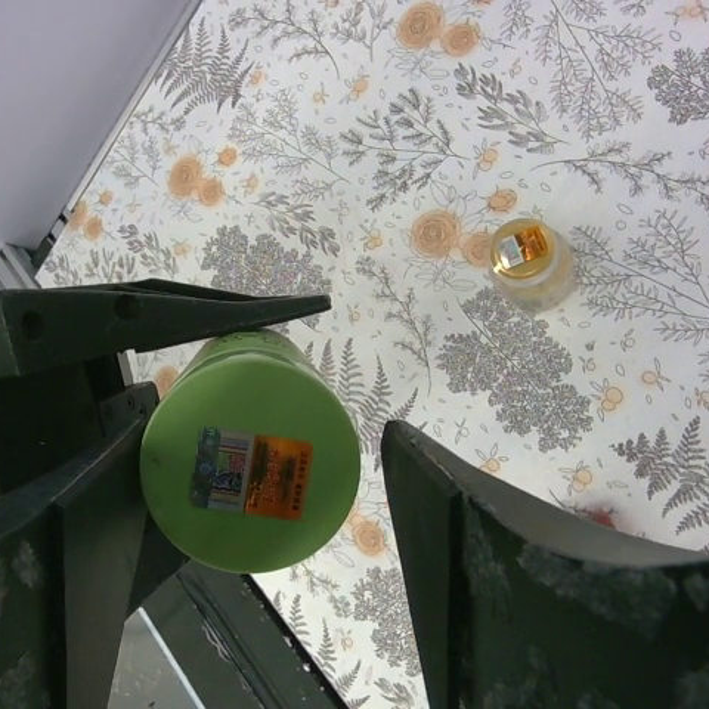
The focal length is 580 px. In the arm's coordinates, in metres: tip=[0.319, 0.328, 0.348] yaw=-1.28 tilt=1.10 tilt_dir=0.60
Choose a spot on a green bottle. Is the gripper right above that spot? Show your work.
Green bottle: pixel (251, 451)
Where the gripper would land: (264, 436)
Offset right in the picture ≈ 0.009 m, after correcting for the viewing angle (in raw pixels, the point is left of the landing spot)
Offset up in the picture ≈ -0.004 m
Picture right, in the arm's axes = (cos(yaw), sin(yaw)) = (cos(-1.28), sin(-1.28)) = (0.287, -0.958)
Picture up, in the arm's axes = (-sin(yaw), cos(yaw)) = (0.958, 0.287)
Move = offset right × picture right + offset up × picture up = 0.009 × (0.287, -0.958) + (-0.004) × (0.958, 0.287) = (-0.001, -0.010) m
Target = tip + move = (0.319, 0.328) + (-0.001, -0.010) = (0.318, 0.318) m
Distance to move = √((-0.001)² + (-0.010)²) = 0.010 m
Lined up (within 0.02 m)? 0.010 < 0.02, so yes
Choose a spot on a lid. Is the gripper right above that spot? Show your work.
Lid: pixel (523, 244)
Where the gripper would land: (264, 436)
Offset right in the picture ≈ 0.039 m
Offset up in the picture ≈ 0.116 m
Picture right, in the arm's axes = (cos(yaw), sin(yaw)) = (cos(-1.28), sin(-1.28)) = (0.287, -0.958)
Picture up, in the arm's axes = (-sin(yaw), cos(yaw)) = (0.958, 0.287)
Move = offset right × picture right + offset up × picture up = 0.039 × (0.287, -0.958) + 0.116 × (0.958, 0.287) = (0.122, -0.004) m
Target = tip + move = (0.319, 0.328) + (0.122, -0.004) = (0.441, 0.324) m
Distance to move = √(0.122² + (-0.004)²) = 0.122 m
Lined up (within 0.02 m)? 0.122 ≥ 0.02, so no
